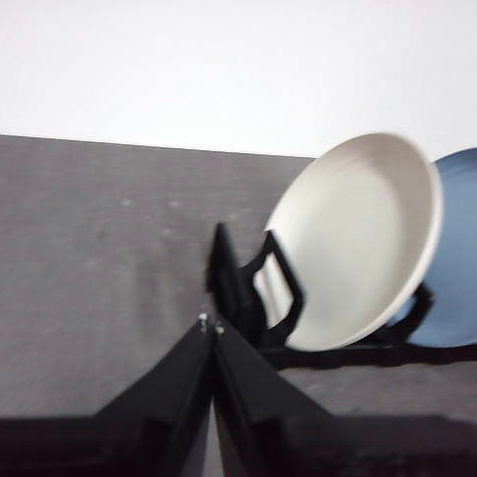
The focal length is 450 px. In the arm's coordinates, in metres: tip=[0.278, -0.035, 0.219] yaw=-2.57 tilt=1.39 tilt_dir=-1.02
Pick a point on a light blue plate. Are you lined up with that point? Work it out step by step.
Light blue plate: at (474, 275)
Going straight down, the gripper lands: below the image
Error right in the image ≈ 0.257 m
Error up in the image ≈ 0.238 m
Image right, in the arm's axes = (cos(yaw), sin(yaw)) = (cos(-2.57), sin(-2.57)) = (-0.841, -0.541)
Image up, in the arm's axes = (-sin(yaw), cos(yaw)) = (0.541, -0.841)
Move = error right * image right + error up * image up = 0.257 * (-0.841, -0.541) + 0.238 * (0.541, -0.841) = (-0.087, -0.339) m
Goal = tip + move = (0.278, -0.035) + (-0.087, -0.339) = (0.191, -0.374) m
Distance to move = sqrt((-0.087)^2 + (-0.339)^2) = 0.350 m
Lined up (within 0.02 m)? 0.350 >= 0.02, so no
